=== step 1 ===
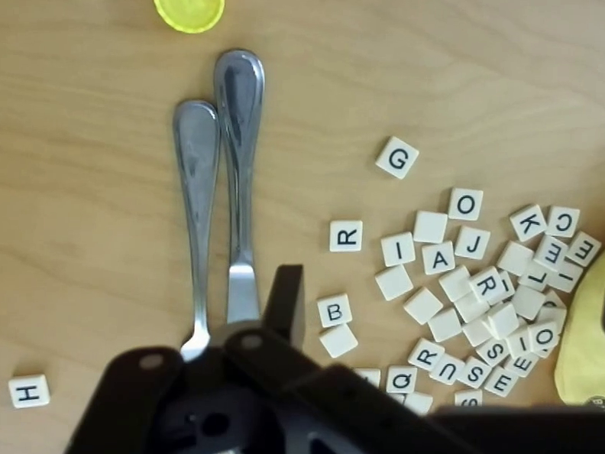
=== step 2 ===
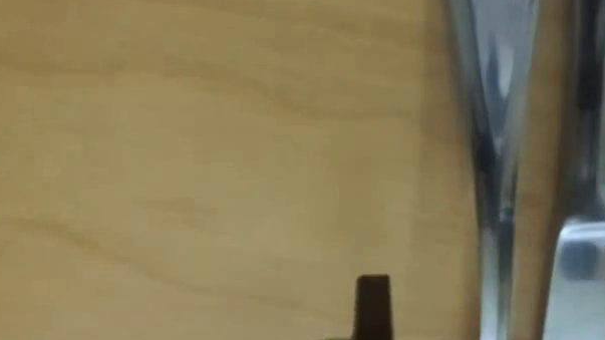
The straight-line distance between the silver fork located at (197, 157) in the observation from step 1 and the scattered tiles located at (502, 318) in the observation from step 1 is 21 centimeters.
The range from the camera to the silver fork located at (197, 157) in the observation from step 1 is 31 centimeters.
